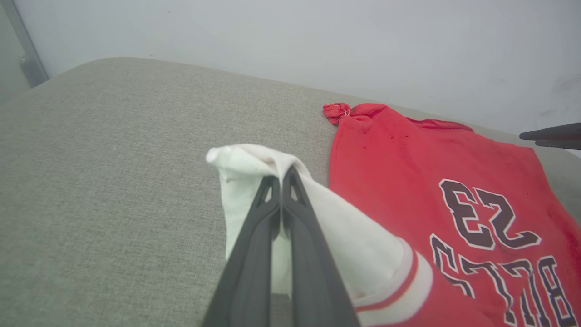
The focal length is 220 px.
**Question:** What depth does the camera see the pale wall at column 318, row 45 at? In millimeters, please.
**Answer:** approximately 537 millimeters

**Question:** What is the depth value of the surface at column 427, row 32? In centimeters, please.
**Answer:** approximately 50.4 centimeters

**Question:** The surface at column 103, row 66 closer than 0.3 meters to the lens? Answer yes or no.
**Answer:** no

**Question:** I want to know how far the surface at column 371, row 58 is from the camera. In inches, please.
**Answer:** approximately 21.6 inches

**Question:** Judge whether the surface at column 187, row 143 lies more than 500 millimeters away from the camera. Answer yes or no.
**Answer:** no

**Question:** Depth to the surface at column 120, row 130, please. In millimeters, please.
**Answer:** approximately 241 millimeters

